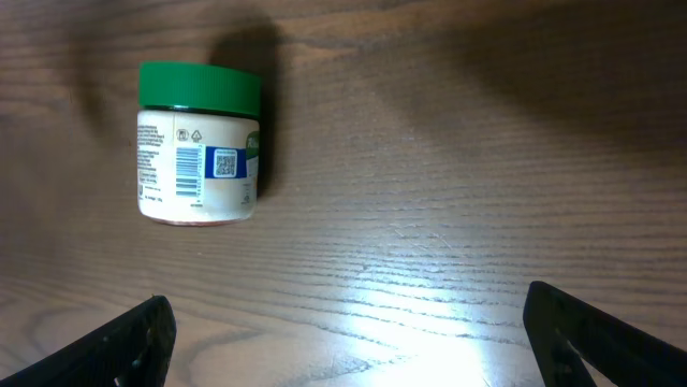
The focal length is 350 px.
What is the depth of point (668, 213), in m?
0.159
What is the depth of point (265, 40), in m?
0.223
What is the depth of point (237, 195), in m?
0.189
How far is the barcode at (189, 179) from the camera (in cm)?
17.5
